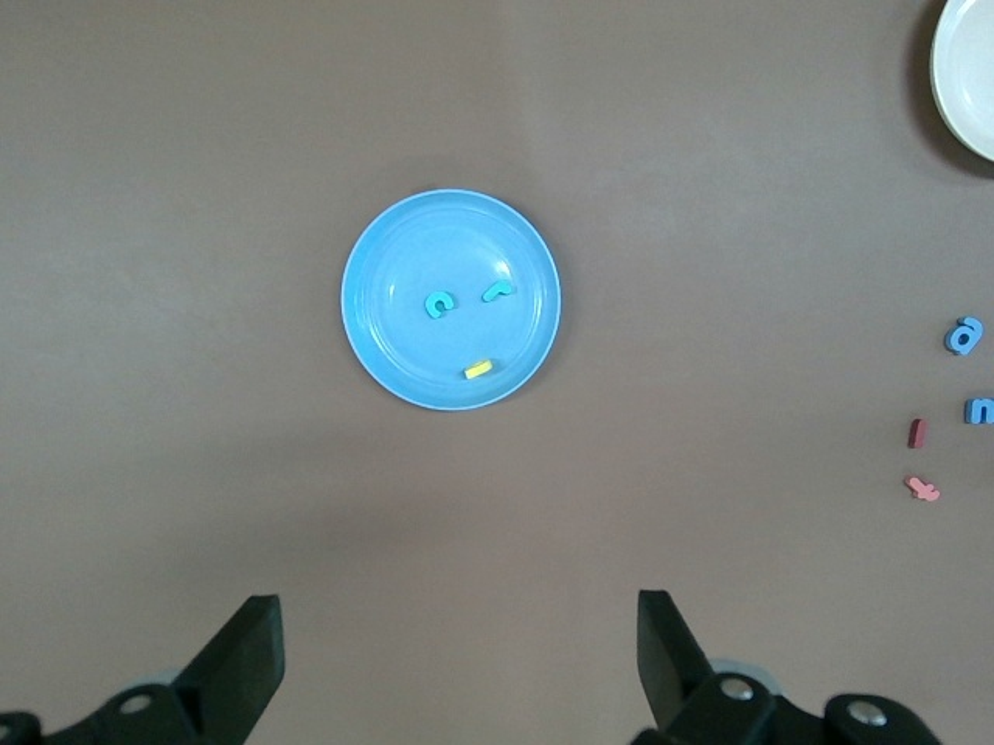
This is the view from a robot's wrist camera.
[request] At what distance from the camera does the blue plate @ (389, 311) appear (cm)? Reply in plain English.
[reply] Measured from the camera, the blue plate @ (389, 311) is 56 cm away.
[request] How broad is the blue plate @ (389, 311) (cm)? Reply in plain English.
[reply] The width of the blue plate @ (389, 311) is 20 cm.
